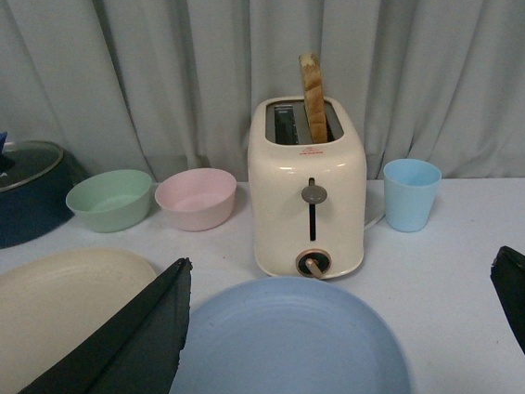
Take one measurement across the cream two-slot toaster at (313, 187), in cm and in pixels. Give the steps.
Actual size ≈ 12.3 cm
Endpoints: (249, 187), (365, 187)
Apparent size = 365 - 249 = 116 px
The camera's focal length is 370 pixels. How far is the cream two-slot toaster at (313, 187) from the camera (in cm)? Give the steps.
Depth = focal length * actual size / apparent size = 370 * 12.3 / 116 = 39.2 cm
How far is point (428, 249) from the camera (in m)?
0.496
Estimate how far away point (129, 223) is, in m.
0.546
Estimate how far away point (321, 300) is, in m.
0.403
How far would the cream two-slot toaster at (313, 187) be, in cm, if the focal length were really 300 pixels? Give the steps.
Depth = focal length * actual size / apparent size = 300 * 12.3 / 116 = 31.8 cm
